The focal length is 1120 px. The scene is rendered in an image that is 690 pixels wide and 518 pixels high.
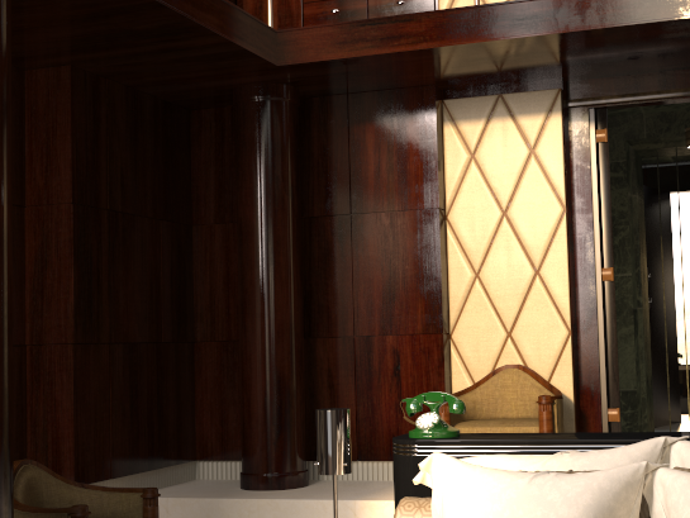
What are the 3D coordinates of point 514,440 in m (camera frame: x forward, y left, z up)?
(3.09, -0.47, -0.50)

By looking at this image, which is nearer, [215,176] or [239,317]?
[239,317]

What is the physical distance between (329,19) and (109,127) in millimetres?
1352

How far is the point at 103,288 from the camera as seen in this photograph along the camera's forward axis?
5.13 metres

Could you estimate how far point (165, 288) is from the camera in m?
5.63

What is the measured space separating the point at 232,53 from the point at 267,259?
3.32 ft

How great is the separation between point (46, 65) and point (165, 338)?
144 centimetres

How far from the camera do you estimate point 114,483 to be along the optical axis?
5166 mm

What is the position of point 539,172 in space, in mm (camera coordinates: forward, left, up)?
(5364, -939, 415)

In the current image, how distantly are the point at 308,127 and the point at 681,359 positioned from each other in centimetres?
288

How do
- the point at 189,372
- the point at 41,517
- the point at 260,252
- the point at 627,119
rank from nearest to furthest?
the point at 41,517
the point at 260,252
the point at 189,372
the point at 627,119

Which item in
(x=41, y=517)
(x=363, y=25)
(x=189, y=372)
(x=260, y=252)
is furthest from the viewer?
(x=189, y=372)

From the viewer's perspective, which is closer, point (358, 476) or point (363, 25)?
point (363, 25)

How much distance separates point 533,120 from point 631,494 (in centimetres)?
324

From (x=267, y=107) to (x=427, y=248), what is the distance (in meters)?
1.03

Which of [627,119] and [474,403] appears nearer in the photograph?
[474,403]

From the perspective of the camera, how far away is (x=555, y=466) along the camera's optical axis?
9.13 feet

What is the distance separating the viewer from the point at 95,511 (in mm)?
4360

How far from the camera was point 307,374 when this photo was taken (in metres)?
5.64

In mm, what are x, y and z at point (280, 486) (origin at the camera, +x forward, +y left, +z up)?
(5256, 299, -1062)

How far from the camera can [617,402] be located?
17.5 feet

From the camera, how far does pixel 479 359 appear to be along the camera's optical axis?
17.8 ft

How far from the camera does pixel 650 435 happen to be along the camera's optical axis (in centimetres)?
308
